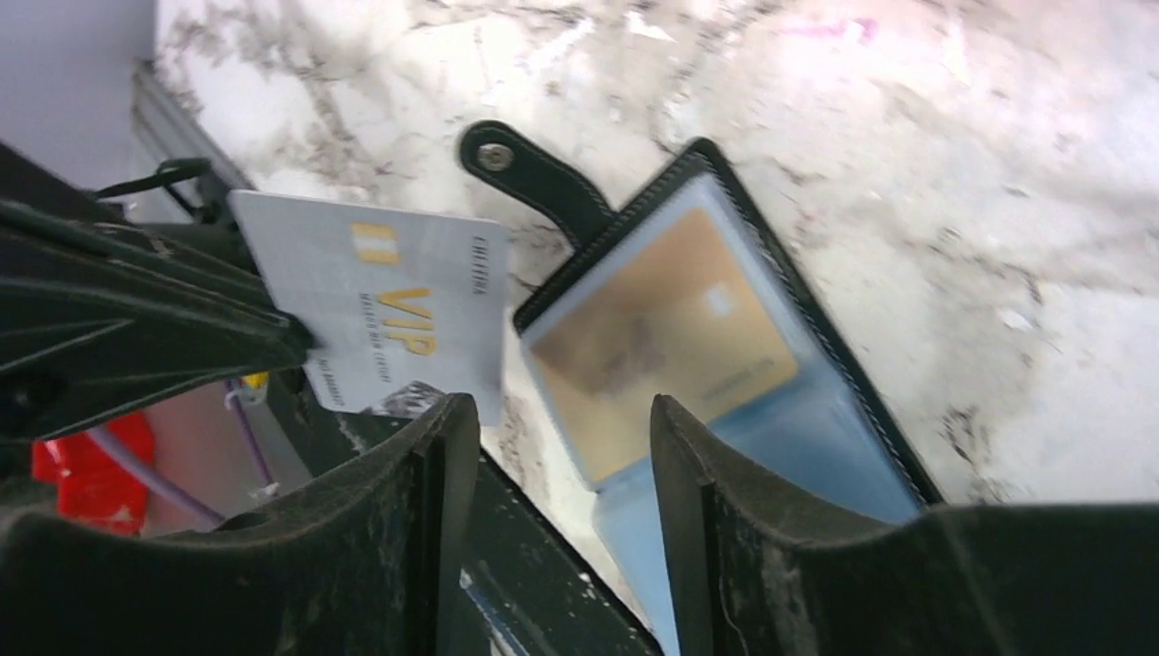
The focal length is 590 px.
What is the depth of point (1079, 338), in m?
0.12
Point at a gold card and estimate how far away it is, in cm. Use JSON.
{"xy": [670, 334], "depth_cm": 17.7}
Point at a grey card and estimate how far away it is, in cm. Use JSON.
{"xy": [388, 276], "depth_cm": 12.8}
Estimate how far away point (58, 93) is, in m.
0.51
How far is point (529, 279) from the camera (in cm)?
22.8
